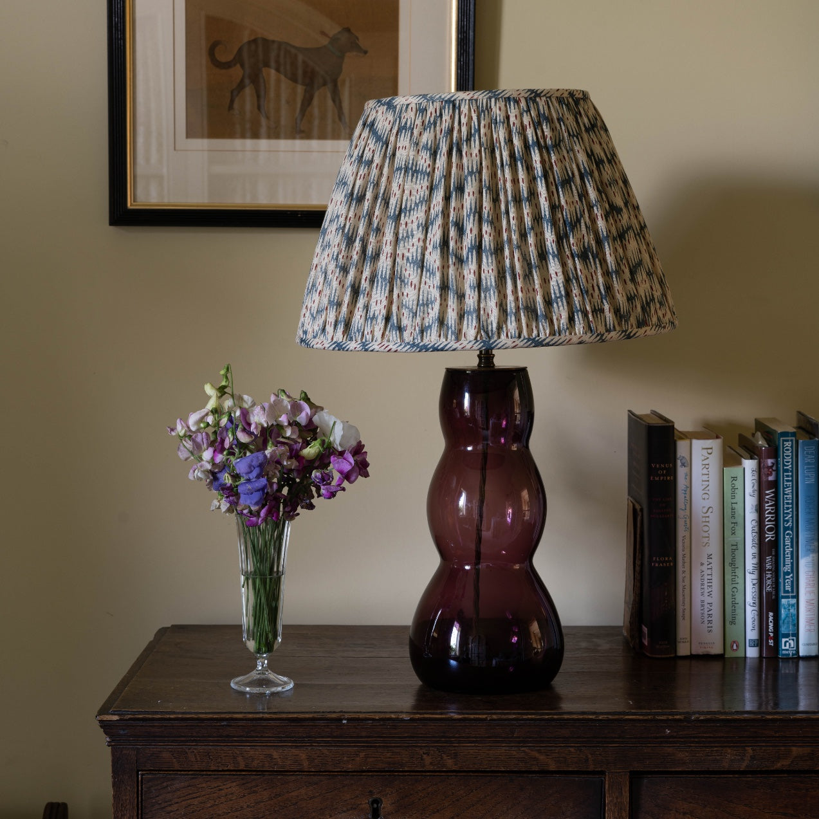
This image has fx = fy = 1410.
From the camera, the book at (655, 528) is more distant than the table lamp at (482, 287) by 26 cm.
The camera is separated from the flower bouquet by 130 cm.
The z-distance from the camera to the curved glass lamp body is 135 cm.
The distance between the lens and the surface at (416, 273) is 119 cm.
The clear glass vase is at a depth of 135 cm.
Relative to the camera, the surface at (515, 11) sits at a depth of 154 cm.
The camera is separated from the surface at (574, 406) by 159 cm.
